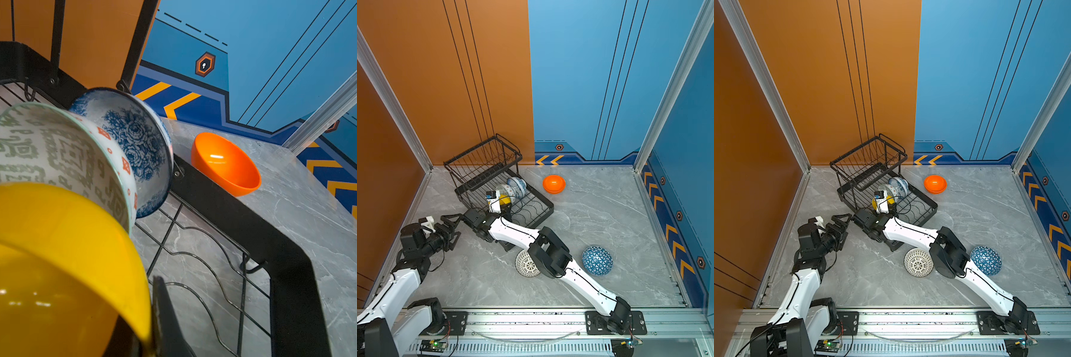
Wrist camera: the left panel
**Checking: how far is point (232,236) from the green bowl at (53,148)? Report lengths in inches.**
8.4

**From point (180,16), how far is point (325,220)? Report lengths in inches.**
18.7

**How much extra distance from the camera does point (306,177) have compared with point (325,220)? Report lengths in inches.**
4.9

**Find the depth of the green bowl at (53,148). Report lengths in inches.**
6.0

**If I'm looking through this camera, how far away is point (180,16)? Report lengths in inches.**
13.5

